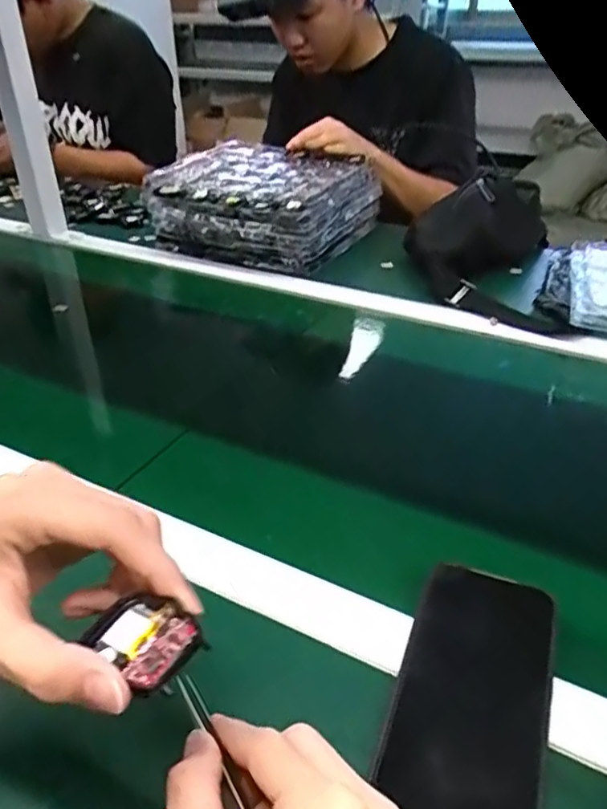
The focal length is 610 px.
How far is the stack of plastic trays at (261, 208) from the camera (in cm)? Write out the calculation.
Edge pixels: (142, 187), (376, 224)
Real span ≈ 36.7 cm
Span in pixels = √((376 − 142)² + (224 − 187)²) = 237 px
Depth = focal length × real span ÷ span in pixels = 610 × 36.7 ÷ 237 = 94.5 cm
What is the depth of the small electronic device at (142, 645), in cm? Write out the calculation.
Edge pixels: (196, 617), (128, 685)
Real span ≈ 3.9 cm
Span in pixels = √((196 − 128)² + (685 − 617)²) = 96 px
Depth = focal length × real span ÷ span in pixels = 610 × 3.9 ÷ 96 = 24.8 cm
